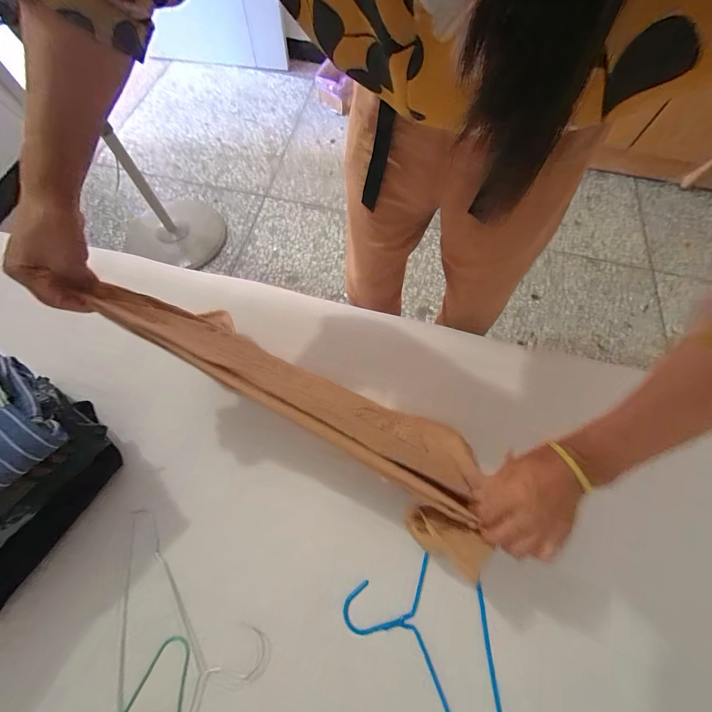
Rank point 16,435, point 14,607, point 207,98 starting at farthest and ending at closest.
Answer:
point 207,98
point 14,607
point 16,435

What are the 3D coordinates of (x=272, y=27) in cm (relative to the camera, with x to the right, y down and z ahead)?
(-40.7, -159.0, 151.2)

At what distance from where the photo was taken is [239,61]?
59.69 inches

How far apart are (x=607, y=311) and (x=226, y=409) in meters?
1.329

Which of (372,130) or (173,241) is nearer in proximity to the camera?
(372,130)

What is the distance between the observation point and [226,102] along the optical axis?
1.544 meters

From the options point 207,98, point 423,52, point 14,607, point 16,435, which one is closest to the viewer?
point 423,52

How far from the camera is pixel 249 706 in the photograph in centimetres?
41.2

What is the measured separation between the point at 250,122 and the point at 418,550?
1833mm

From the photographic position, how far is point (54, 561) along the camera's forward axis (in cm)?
46.8

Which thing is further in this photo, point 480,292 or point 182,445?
point 480,292

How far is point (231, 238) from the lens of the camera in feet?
4.194

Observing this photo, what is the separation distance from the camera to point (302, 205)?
4.390 ft

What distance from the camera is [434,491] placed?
34.4 centimetres

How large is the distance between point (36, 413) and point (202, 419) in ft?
0.702

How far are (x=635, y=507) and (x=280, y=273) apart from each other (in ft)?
3.854

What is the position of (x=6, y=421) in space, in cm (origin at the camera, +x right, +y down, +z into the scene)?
(-39.4, 7.4, 35.2)

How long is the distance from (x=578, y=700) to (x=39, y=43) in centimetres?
98.6

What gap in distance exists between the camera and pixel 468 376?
614 millimetres

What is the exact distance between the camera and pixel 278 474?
0.512 meters

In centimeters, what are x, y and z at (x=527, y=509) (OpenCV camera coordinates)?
(16.6, 14.8, 30.1)

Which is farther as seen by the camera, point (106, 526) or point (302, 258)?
point (302, 258)

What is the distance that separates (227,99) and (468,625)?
2.144 meters
